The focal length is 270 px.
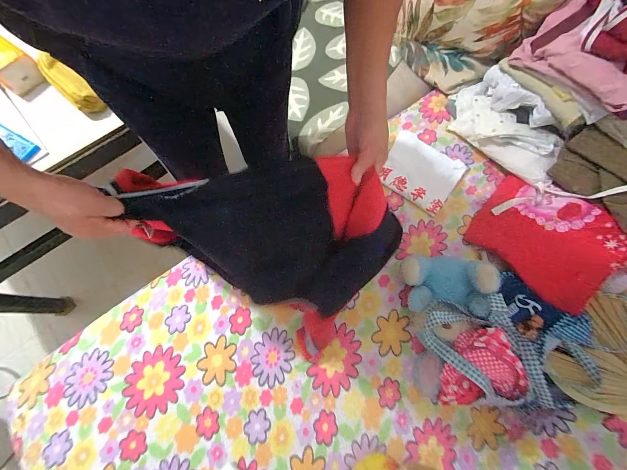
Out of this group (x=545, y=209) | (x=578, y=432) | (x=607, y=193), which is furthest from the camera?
(x=545, y=209)

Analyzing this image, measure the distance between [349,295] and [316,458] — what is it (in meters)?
0.344

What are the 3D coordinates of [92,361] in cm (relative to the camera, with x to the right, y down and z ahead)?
(-51.5, 29.4, 62.9)

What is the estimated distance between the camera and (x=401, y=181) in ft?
2.514

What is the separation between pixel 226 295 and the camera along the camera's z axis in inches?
26.25

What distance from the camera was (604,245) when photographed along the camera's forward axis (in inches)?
25.94

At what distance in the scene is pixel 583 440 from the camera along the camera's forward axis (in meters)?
0.504

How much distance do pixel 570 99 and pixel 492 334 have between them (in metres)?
0.593

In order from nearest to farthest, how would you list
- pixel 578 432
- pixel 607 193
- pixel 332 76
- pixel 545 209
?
pixel 578 432 < pixel 607 193 < pixel 545 209 < pixel 332 76

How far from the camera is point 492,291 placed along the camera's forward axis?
0.566m

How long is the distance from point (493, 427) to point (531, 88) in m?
0.834

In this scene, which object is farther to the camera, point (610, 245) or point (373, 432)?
point (610, 245)

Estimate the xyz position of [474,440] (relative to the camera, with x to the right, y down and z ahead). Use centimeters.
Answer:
(36.0, 45.9, 60.3)

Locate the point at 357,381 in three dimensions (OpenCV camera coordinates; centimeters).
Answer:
(10.0, 33.3, 61.4)

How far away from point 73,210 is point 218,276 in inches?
15.84

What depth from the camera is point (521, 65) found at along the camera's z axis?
67.5 cm

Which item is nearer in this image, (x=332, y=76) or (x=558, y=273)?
(x=558, y=273)

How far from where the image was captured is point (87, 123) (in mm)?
721

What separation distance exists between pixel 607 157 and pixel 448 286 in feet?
1.707

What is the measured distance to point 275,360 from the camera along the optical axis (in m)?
0.626

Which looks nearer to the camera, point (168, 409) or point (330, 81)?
point (168, 409)

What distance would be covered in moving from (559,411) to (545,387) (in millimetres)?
63

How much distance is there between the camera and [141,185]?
1.231ft
